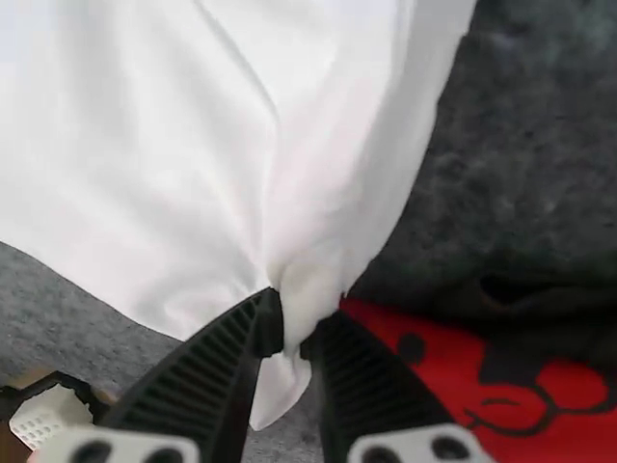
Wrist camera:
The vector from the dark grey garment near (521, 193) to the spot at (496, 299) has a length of 3cm.
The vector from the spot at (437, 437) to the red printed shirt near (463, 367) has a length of 5cm.
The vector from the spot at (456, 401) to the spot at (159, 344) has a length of 13cm.
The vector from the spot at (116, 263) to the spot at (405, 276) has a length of 10cm.
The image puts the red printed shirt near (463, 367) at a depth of 13cm.
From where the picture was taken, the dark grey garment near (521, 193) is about 12cm away.
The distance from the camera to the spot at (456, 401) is 13cm.
